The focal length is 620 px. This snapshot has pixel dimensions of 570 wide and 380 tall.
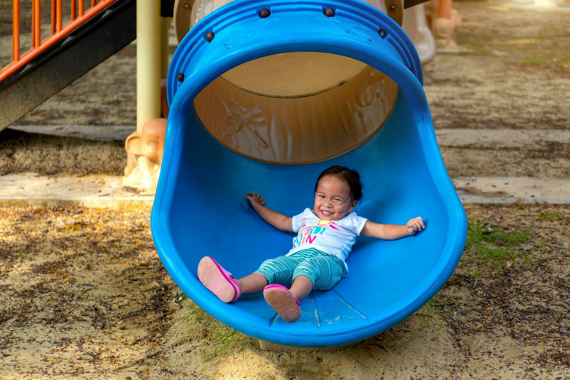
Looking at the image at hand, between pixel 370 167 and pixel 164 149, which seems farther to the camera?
pixel 370 167

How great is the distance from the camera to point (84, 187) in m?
4.11

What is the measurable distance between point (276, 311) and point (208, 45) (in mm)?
1174

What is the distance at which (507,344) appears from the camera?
2472 mm

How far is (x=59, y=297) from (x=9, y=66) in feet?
6.60

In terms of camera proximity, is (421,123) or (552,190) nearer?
(421,123)

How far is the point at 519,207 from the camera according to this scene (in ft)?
12.8

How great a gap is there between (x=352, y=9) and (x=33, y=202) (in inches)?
94.9

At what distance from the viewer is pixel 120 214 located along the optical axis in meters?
3.83

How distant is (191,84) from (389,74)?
81 cm

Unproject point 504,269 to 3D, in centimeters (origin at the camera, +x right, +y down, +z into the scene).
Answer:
(110, 40, 310)

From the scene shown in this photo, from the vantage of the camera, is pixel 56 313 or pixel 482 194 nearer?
pixel 56 313

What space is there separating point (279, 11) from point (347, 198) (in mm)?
881

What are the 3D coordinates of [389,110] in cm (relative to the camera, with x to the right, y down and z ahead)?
(57, -43, 333)

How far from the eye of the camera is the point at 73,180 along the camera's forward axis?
4231 millimetres

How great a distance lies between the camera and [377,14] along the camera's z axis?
2607 mm

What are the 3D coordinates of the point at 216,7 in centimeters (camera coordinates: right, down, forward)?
(-34, -91, 308)

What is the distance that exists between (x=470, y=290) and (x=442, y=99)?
4.21m

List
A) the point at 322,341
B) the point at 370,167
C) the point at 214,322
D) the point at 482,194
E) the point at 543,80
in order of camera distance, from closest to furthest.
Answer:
the point at 322,341, the point at 214,322, the point at 370,167, the point at 482,194, the point at 543,80

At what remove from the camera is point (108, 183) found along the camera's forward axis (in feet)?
13.7

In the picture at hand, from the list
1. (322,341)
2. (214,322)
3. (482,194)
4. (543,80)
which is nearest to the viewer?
(322,341)

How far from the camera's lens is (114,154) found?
4.65 meters

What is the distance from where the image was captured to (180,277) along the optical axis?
6.98ft
